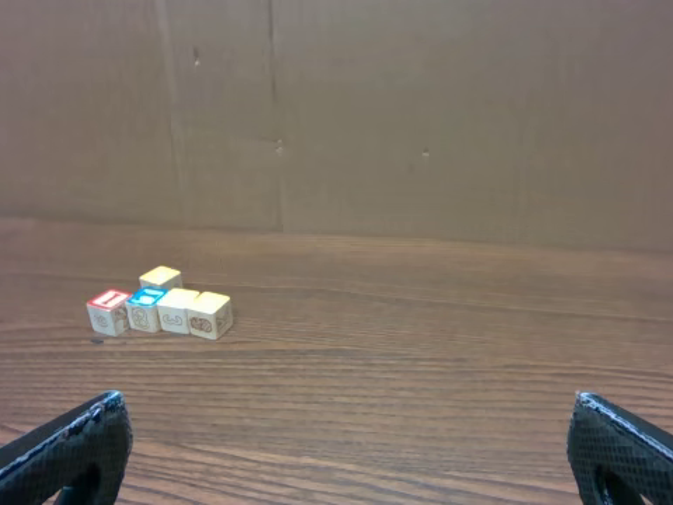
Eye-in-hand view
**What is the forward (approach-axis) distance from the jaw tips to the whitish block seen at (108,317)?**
28.0 centimetres

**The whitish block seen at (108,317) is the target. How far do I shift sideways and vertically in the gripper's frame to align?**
left 22.1 centimetres and down 15.8 centimetres

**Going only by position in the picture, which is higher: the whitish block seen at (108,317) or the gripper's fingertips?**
the whitish block seen at (108,317)

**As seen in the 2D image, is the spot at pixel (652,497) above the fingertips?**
no

